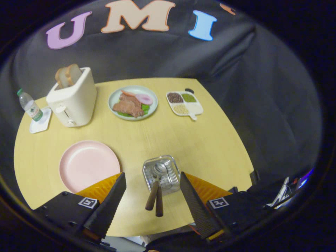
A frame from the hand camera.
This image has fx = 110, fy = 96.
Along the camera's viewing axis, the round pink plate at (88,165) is 26.7 cm out.
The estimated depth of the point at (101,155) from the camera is 29.8 cm.
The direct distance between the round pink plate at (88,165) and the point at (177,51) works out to 78.0 cm.
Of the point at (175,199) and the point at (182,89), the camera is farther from the point at (182,89).
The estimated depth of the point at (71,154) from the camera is 25.7 cm.
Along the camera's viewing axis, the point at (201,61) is 64.2 cm out.
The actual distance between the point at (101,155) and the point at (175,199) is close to 27.4 cm.
